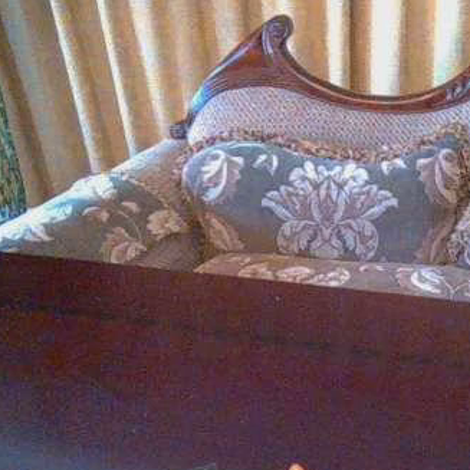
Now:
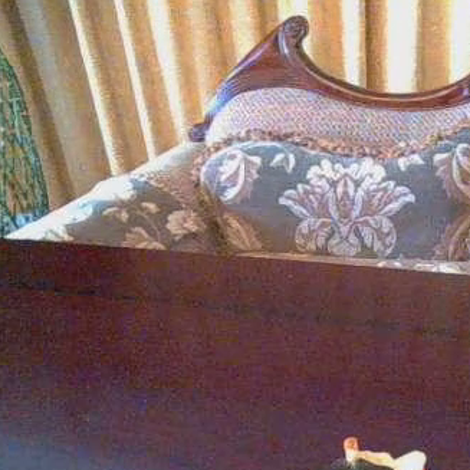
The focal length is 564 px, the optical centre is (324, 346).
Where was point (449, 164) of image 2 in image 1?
[431, 169]
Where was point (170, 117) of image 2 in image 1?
[151, 111]
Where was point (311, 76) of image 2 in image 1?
[294, 76]
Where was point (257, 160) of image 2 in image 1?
[240, 160]
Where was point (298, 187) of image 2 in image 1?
[281, 189]
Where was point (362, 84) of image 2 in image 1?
[346, 84]
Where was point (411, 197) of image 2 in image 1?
[394, 201]
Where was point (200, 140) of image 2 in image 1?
[182, 137]
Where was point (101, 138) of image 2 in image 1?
[80, 131]
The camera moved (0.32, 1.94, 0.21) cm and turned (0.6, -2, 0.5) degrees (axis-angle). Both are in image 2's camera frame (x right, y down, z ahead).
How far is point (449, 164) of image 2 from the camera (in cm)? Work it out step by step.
Match in image 1: (431, 169)
Lens distortion: small
Without the rotation = (431, 169) rotated by (-0.6, 2, -0.5) degrees = (450, 173)
Shift in y = 173 - 164 = 9 px, too small to triangulate
Depth ≈ 123.8 cm
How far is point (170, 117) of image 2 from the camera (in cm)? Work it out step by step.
Match in image 1: (151, 111)
Lens distortion: small
Without the rotation = (151, 111) rotated by (-0.6, 2, -0.5) degrees = (171, 122)
Shift in y = 122 - 117 = 5 px, too small to triangulate
Depth ≈ 218.1 cm
